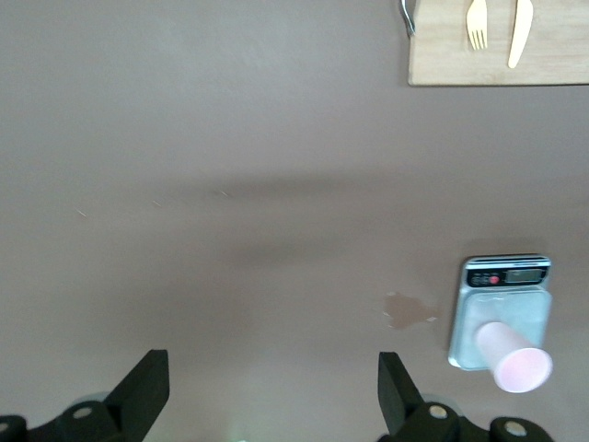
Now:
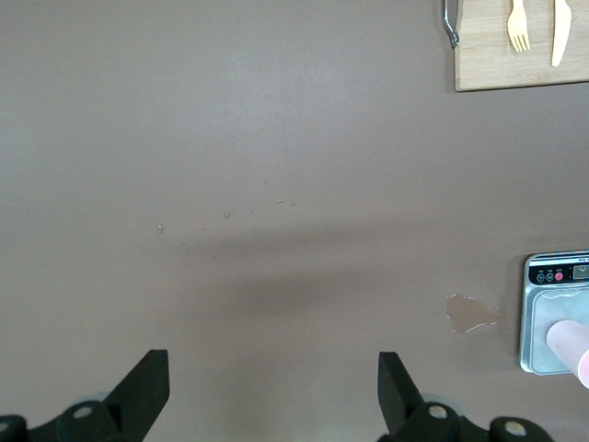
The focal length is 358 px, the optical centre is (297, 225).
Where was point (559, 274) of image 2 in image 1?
[494, 278]
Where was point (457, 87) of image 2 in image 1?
[410, 82]
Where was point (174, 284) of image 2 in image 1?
[101, 274]
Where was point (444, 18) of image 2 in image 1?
[402, 3]
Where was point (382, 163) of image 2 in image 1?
[326, 158]
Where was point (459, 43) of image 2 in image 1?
[415, 33]
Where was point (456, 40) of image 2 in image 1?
[412, 28]
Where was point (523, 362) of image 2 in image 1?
[451, 357]
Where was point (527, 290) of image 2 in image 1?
[463, 291]
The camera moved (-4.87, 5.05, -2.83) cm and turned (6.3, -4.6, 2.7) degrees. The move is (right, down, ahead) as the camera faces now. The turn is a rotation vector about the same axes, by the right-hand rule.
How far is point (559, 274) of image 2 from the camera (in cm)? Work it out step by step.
In image 1: (494, 278)
Lens distortion: small
Without the rotation = (494, 278) rotated by (-6.3, 4.6, -2.7) degrees = (542, 312)
Disparity in y = 312 - 274 = 38 px
Pixels from centre = 312 - 225 = 87 px
Depth = (focal length · move down - pixels from centre · move ahead) / disparity = (358 · 5.05 - 87 · (-2.83)) / 38 = (1807.9 - (-246.21)) / 38 = 2054.11 / 38 = 54.1 cm
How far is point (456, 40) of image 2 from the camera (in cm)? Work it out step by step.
In image 1: (412, 28)
Lens distortion: small
Without the rotation = (412, 28) rotated by (-6.3, 4.6, -2.7) degrees = (429, 66)
Disparity in x = 429 - 456 = -27 px
Pixels from centre = 429 - 297 = 132 px
Depth = (focal length · move right - pixels from centre · move ahead) / disparity = (358 · (-4.87) - 132 · (-2.83)) / (-27) = (-1743.46 - (-373.56)) / (-27) = -1369.9 / (-27) = 50.7 cm
